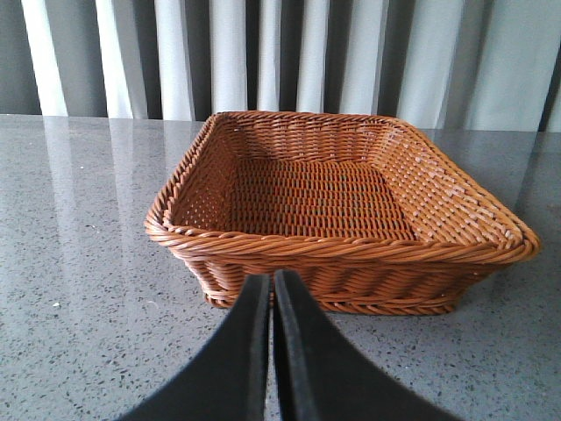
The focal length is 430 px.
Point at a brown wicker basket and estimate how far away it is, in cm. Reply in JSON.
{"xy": [351, 202], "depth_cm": 44.6}
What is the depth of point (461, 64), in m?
0.73
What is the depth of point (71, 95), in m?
0.75
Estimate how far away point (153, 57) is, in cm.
76.5
